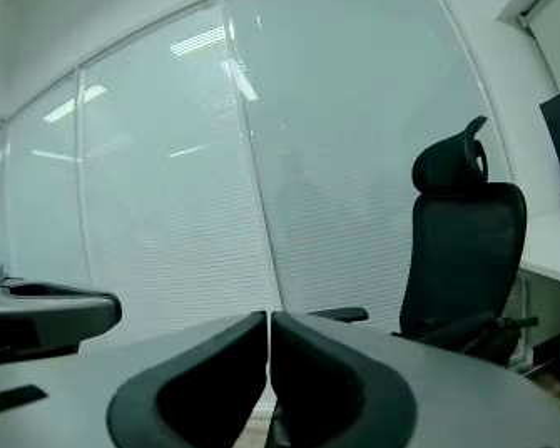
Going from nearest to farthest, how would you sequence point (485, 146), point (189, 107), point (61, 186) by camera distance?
point (485, 146) → point (189, 107) → point (61, 186)

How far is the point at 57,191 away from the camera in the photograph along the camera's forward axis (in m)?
1.42

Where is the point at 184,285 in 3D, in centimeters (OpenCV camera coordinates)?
(-49.3, 32.9, 127.3)

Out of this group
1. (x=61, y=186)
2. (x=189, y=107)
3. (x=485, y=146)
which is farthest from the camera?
(x=61, y=186)

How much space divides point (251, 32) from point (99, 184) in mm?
1298

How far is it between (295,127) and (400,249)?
2.431 feet

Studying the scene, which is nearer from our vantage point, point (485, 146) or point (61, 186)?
point (485, 146)

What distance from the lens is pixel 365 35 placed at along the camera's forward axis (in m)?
1.04

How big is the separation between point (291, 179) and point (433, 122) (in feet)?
2.39

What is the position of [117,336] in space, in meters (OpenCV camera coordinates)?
(-1.003, 0.745, 1.388)

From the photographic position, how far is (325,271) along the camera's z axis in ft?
3.78

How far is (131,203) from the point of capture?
130.6 cm

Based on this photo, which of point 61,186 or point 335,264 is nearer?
point 335,264

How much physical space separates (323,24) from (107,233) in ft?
5.66

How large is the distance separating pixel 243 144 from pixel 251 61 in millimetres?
466

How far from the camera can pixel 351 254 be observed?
1127 mm

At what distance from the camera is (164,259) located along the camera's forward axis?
1286 millimetres

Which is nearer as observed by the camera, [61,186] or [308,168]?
[308,168]

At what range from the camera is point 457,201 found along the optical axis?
595 mm

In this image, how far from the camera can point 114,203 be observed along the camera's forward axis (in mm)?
1330

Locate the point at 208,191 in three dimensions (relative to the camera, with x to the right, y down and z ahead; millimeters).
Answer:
(-359, -158, 1218)

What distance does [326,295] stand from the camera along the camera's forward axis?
115.7 cm

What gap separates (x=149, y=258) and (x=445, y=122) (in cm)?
166.7
